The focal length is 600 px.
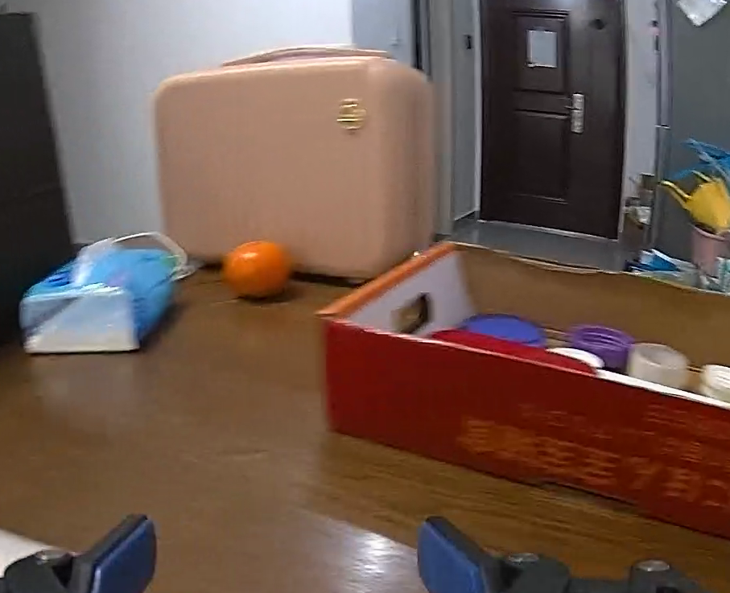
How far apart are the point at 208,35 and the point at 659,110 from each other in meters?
2.336

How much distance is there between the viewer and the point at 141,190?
11.263 feet

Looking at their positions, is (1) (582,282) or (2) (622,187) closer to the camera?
(1) (582,282)

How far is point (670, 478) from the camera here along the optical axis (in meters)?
0.251

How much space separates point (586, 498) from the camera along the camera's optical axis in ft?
0.922

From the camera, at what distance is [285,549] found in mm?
248

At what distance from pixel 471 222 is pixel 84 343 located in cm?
436.6

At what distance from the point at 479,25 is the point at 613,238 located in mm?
1970

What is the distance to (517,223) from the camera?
4737mm

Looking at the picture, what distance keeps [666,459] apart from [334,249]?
415 mm

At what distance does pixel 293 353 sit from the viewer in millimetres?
457

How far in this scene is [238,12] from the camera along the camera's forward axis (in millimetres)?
2839

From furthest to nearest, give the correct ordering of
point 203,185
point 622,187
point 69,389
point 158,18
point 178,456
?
point 622,187
point 158,18
point 203,185
point 69,389
point 178,456

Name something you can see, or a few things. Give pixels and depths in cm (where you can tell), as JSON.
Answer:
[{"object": "blue lid", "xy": [501, 331]}, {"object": "purple lid", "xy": [598, 341], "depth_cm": 43.9}, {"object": "red cardboard box", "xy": [602, 442], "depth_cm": 26.5}, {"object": "white cap", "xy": [724, 381], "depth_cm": 38.2}]

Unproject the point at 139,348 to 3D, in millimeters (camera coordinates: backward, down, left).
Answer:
(-462, 40, 183)

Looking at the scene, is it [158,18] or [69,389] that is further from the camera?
[158,18]

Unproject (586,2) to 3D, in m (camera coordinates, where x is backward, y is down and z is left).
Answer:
(-4.009, -2.301, -1.742)

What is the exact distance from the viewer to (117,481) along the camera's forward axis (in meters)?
0.289
